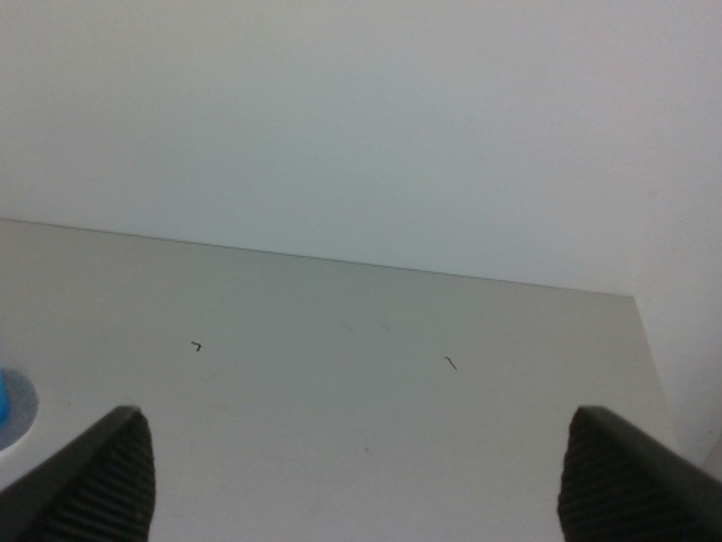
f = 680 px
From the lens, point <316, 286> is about 24.8 inches away.
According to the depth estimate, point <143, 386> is 20.4 inches from the camera.
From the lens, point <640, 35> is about 19.9 inches away.
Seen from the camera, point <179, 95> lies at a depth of 22.2 inches.
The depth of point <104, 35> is 21.1 inches.
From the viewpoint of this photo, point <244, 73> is 21.5 inches away.
